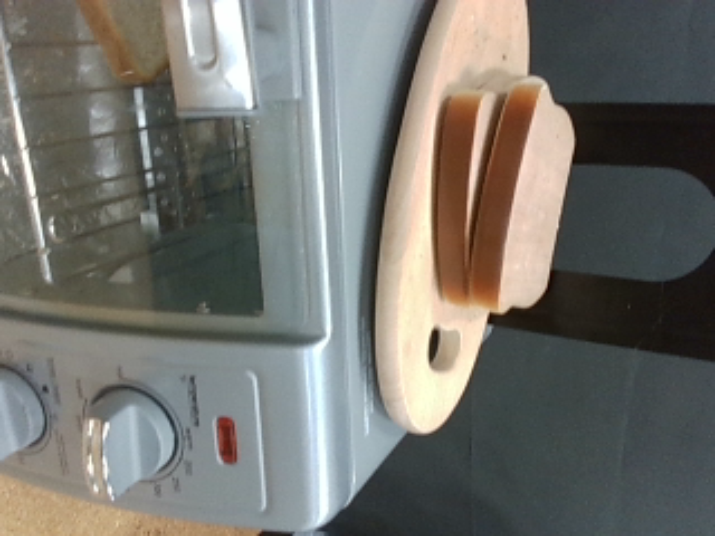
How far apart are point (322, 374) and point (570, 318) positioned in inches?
5.64

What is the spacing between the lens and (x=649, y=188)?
475mm

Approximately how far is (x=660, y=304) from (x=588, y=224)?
19.5cm

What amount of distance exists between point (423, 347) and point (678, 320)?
12.5cm

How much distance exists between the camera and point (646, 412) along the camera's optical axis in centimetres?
51.0

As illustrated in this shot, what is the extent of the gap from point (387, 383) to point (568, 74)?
0.32 meters

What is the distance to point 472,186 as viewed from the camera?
9.71 inches

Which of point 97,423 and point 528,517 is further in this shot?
point 528,517

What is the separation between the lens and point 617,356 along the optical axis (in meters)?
0.51

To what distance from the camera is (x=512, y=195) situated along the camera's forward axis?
0.24m

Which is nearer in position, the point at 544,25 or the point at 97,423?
the point at 97,423

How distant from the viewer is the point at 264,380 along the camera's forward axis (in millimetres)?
242

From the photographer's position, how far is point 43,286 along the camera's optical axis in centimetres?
27.9

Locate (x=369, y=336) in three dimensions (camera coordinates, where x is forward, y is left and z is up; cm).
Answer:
(26.2, -0.1, -2.7)

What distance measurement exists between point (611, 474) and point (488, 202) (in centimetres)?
37.4

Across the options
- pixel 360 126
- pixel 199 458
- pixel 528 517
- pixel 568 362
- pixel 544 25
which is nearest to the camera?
pixel 360 126

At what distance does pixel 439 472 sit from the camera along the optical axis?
2.050ft

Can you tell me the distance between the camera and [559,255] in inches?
20.37

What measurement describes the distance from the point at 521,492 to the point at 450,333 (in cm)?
33.4

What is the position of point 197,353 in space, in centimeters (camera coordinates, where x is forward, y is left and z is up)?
(24.6, 6.1, -3.2)

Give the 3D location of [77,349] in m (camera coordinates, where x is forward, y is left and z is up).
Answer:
(0.261, 0.110, -0.032)

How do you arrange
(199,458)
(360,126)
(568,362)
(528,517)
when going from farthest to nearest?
1. (528,517)
2. (568,362)
3. (199,458)
4. (360,126)
